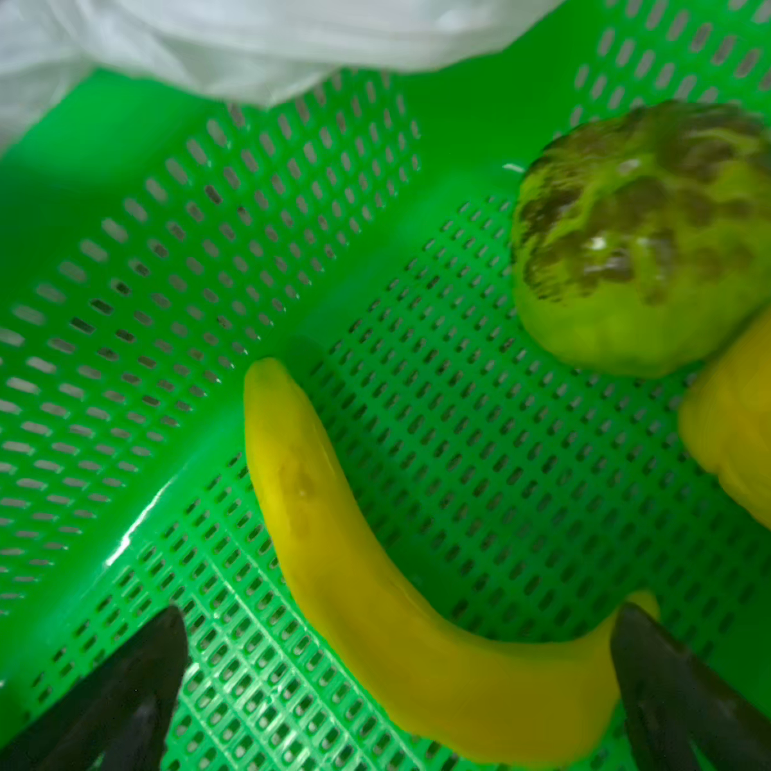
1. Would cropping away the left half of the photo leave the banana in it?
yes
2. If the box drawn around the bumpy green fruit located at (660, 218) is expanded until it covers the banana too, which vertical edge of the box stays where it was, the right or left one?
right
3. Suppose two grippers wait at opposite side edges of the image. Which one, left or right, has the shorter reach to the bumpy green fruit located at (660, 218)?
right
